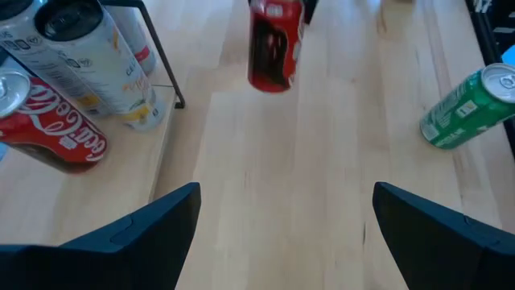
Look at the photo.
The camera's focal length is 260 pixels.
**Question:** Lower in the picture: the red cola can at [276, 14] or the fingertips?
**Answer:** the fingertips

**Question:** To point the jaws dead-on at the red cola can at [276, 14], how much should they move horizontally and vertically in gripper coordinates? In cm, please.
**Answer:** 0.7 right, 9.4 up

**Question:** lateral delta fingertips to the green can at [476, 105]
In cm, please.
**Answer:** 24.2 right

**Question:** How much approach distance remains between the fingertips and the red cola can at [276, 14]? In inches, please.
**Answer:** 8.2

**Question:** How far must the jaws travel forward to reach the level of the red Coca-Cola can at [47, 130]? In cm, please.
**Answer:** 14.1

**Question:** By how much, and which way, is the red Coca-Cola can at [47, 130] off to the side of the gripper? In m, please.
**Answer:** 0.214 left

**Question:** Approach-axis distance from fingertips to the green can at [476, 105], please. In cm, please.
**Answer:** 20.3

